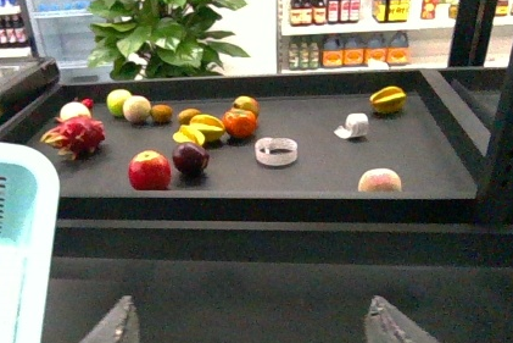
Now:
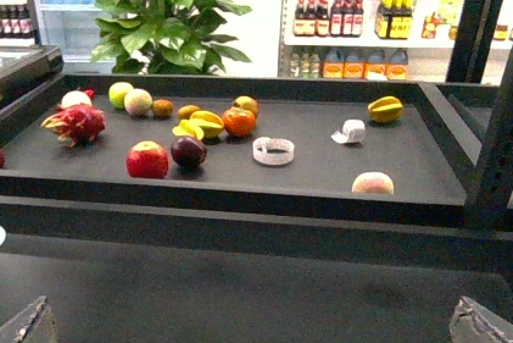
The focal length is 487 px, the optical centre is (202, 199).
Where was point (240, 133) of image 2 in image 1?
[242, 135]
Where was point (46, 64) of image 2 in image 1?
[42, 76]
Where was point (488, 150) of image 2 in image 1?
[496, 143]
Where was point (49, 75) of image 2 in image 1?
[46, 86]
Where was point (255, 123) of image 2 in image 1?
[256, 123]
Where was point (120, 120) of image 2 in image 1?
[119, 128]
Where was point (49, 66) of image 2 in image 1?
[45, 78]
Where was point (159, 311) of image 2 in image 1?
[169, 329]
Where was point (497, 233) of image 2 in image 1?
[510, 227]
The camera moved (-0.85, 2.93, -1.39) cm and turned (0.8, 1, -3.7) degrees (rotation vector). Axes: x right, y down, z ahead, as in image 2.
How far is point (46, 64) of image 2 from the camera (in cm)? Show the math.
Match in image 1: (42, 76)
Lens distortion: small
Corrected for the turn = (42, 76) rotated by (-0.8, -1, 3.7) degrees = (41, 72)
Shift in y = 72 - 64 = 8 px, too small to triangulate
Depth ≈ 155.0 cm
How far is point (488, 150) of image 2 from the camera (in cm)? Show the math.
Match in image 1: (496, 143)
Lens distortion: small
Corrected for the turn = (496, 143) rotated by (-0.8, -1, 3.7) degrees = (487, 169)
Shift in y = 169 - 150 = 19 px
Pixels from centre = 169 - 199 = -30 px
Depth = (focal length · move down - pixels from centre · move ahead) / shift = (487 · 2.93 - (-30) · (-1.39)) / 19 = (1426.91 - 41.7) / 19 = 1385.21 / 19 = 72.9 cm
